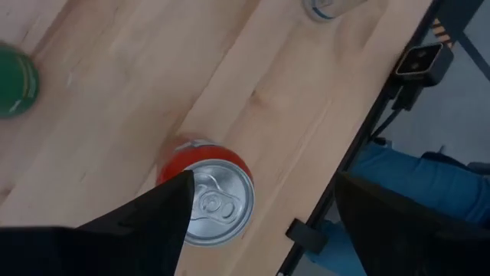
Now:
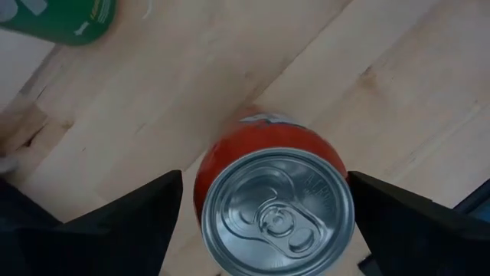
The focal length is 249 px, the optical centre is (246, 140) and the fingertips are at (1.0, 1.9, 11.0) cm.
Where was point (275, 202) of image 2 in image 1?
[207, 192]
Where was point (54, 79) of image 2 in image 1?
out of view
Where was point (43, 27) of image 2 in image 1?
out of view
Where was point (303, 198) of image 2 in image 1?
[223, 186]
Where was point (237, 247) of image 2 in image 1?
[193, 227]
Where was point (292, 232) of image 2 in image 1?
[221, 208]
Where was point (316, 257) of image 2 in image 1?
[240, 219]
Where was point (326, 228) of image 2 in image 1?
[240, 200]
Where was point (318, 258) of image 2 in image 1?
[241, 219]
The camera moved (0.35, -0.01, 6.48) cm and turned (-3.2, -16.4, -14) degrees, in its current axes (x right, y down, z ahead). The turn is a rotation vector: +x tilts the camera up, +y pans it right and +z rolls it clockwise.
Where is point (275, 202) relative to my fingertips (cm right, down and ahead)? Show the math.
Same point in image 1: (207, 192)
Lens distortion: small
Corrected for the turn = (207, 192) rotated by (3.2, 16.4, 14) degrees = (269, 175)
Shift in y = 175 − 202 = -27 px
Pixels from centre = 175 − 140 = 35 px
Depth = (focal length × move down − pixels from centre × move ahead) / shift = (249 × (-0.01) − 35 × 6.48) / (-27) = (-2.49 − 226.8) / (-27) = -229.29 / (-27) = 8.5 cm
Right of the camera = (x − centre x) × depth / focal length = (275 − 246) × 8.5 / 249 = 1.0 cm
Down from the camera = (y − centre y) × depth / focal length = (202 − 140) × 8.5 / 249 = 2.1 cm
Offset = (right, down, depth) − fingertips = (1.0, 2.1, 8.5) − (1.0, 1.9, 11.0) = (0.0, 0.2, -2.5) cm
Is that point where the fingertips would close? yes
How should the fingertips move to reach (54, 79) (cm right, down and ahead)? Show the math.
Same point in image 1: out of view, so can't triangulate
Depth ≈ 19.3 cm
Right of the camera ≈ -15.1 cm
Down from the camera ≈ -4.8 cm
Offset = (right, down, depth) − fingertips = (-15.1, -4.8, 19.3) − (1.0, 1.9, 11.0) = (-16.1, -6.7, 8.3) cm
Is that point where the fingertips would close? no
